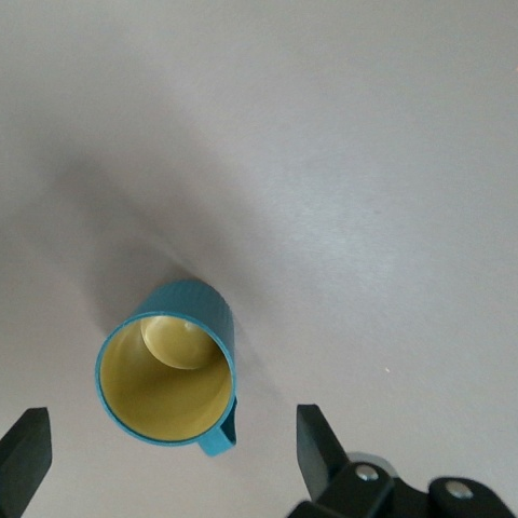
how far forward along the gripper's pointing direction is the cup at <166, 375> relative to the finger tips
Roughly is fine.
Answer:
13 cm
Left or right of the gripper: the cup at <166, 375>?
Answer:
left
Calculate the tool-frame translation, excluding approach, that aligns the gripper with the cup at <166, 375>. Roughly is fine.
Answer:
1 cm left, then 4 cm down
